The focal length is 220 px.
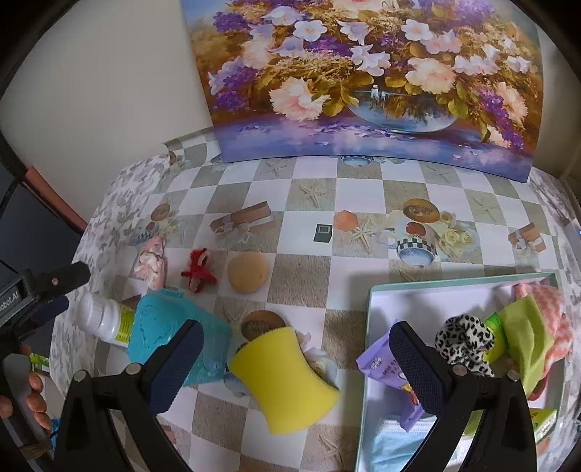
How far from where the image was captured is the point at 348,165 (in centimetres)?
31.1

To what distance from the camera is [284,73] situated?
0.239 m

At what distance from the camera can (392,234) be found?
0.247 metres

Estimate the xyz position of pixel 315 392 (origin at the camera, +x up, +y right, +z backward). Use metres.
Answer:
(-0.119, 0.019, -0.167)

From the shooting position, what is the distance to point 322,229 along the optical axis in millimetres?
270

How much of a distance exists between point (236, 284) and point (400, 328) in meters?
0.207

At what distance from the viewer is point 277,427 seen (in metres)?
0.157

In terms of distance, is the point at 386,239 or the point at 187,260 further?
the point at 187,260

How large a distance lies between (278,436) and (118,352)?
27.3cm

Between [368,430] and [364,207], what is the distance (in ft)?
0.840

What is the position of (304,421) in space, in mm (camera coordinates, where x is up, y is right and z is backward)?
(-145, 9, -156)

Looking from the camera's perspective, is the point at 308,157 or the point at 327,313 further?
the point at 308,157

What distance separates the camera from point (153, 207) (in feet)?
1.227

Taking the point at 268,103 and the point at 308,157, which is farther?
the point at 308,157

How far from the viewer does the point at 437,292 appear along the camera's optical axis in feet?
0.655

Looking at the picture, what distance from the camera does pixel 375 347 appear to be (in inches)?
6.37

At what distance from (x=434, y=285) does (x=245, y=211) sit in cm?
25.8

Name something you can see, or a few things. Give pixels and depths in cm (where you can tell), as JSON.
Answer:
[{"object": "yellow sponge", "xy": [287, 378], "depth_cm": 17.5}, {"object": "teal tray", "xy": [371, 327]}, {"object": "hard turquoise case", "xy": [171, 334]}, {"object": "counter", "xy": [301, 280], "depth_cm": 24.7}, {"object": "plain cream wall", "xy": [109, 91]}]
